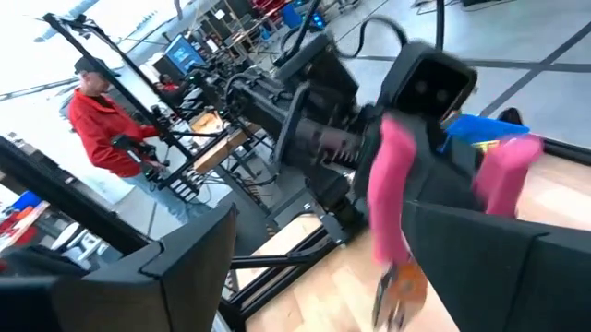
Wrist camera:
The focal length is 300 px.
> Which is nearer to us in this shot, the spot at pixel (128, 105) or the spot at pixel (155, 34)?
the spot at pixel (128, 105)
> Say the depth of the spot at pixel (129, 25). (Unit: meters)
4.06m
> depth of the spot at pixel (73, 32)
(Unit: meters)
1.61m
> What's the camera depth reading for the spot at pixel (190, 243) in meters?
0.07m
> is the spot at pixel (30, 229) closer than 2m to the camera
nope
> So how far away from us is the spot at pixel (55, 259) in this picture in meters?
2.12m
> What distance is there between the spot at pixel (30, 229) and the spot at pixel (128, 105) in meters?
2.66m
